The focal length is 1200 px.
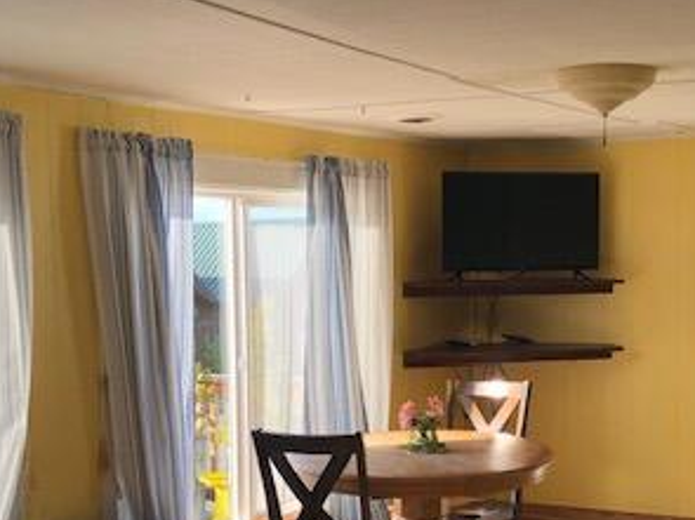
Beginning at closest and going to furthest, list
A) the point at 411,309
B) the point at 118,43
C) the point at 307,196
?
1. the point at 118,43
2. the point at 307,196
3. the point at 411,309

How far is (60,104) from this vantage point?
438cm

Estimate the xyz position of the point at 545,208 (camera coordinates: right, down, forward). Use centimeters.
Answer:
(108, -28, 657)

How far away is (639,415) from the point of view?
674cm

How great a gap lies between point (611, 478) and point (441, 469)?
2705mm

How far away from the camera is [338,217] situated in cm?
580

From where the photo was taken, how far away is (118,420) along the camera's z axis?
4.42 metres

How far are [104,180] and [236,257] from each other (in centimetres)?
117

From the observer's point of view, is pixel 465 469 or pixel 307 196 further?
pixel 307 196

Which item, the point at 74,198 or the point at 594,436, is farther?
the point at 594,436

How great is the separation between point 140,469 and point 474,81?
1871mm

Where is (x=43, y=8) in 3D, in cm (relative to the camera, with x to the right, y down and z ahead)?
(-72, -59, 294)

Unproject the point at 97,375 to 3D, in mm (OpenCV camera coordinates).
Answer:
(-930, 433, 4502)

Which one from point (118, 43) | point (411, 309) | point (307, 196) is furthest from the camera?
point (411, 309)

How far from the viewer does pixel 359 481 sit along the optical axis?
4.19m

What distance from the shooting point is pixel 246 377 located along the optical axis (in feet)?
18.2

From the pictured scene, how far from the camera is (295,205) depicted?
18.9 ft

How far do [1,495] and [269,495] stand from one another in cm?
96

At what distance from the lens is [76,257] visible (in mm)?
4421

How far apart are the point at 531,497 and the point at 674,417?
1024 mm

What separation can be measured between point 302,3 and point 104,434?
2187 mm

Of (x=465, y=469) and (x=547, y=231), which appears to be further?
(x=547, y=231)

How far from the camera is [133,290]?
14.7 ft
